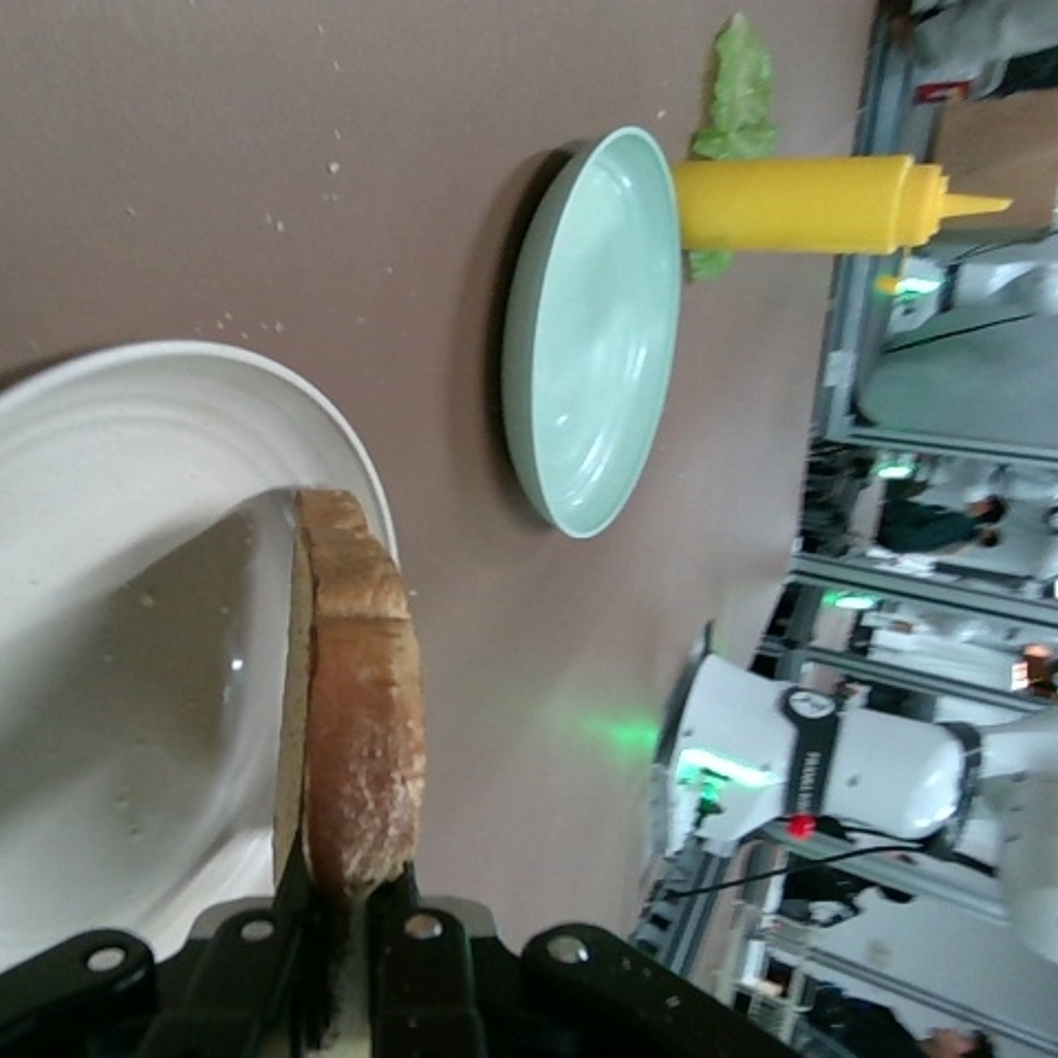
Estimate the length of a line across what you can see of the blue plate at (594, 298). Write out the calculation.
Real span ≈ 19.1 cm
Edge pixels: (568, 531), (612, 132)
Span in the image = √((612 − 568)² + (531 − 132)²) = 401 px
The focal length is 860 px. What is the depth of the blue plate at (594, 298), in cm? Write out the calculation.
Depth = focal length × real span / span in the image = 860 × 19.1 / 401 = 41.0 cm
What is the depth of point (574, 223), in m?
0.407
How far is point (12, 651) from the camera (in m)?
0.194
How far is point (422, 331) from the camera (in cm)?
32.7
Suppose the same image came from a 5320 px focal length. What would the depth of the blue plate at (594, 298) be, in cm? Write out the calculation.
Depth = focal length × real span / span in the image = 5320 × 19.1 / 401 = 253.4 cm
